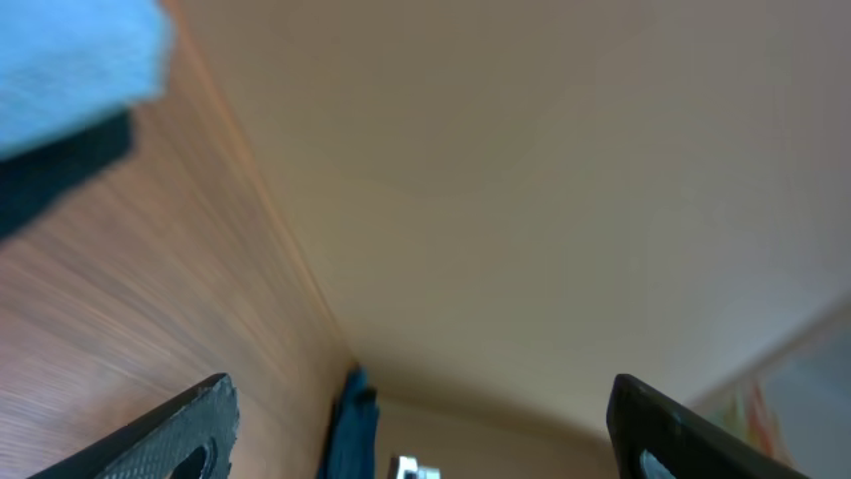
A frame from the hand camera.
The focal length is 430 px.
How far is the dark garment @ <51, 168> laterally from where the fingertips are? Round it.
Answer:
22 cm to the left to line up with the dark garment @ <51, 168>.
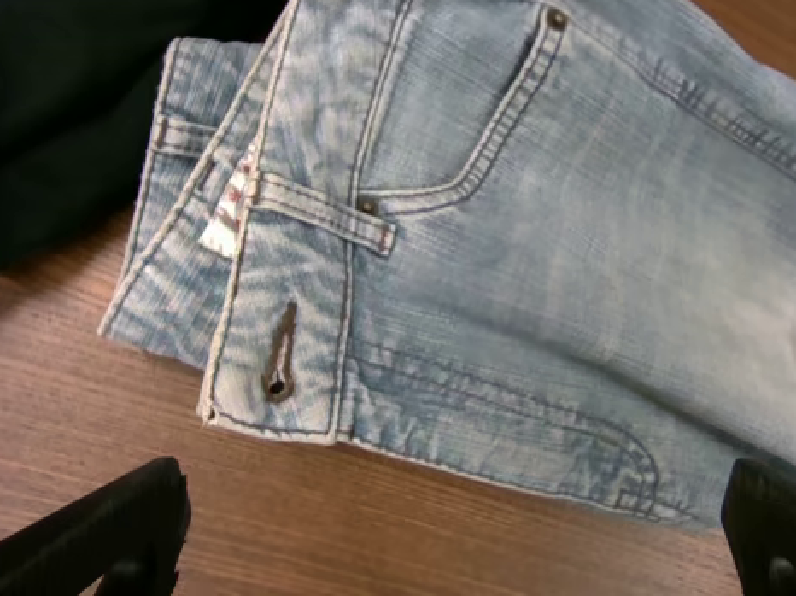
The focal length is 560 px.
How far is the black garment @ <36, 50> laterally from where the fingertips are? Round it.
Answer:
14 cm to the left to line up with the black garment @ <36, 50>.
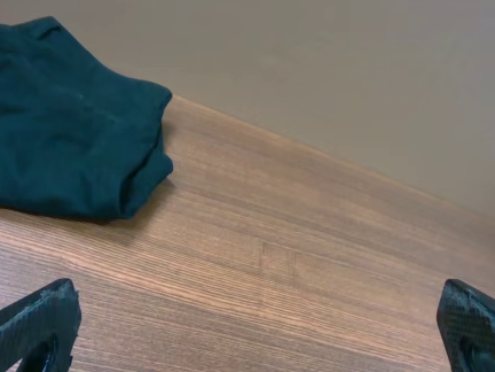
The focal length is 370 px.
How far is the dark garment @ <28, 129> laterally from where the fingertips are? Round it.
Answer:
20 cm to the left to line up with the dark garment @ <28, 129>.
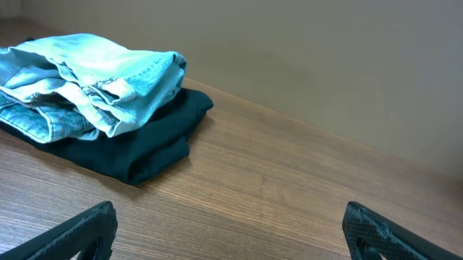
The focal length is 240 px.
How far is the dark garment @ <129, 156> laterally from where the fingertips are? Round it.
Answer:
12 cm to the left to line up with the dark garment @ <129, 156>.
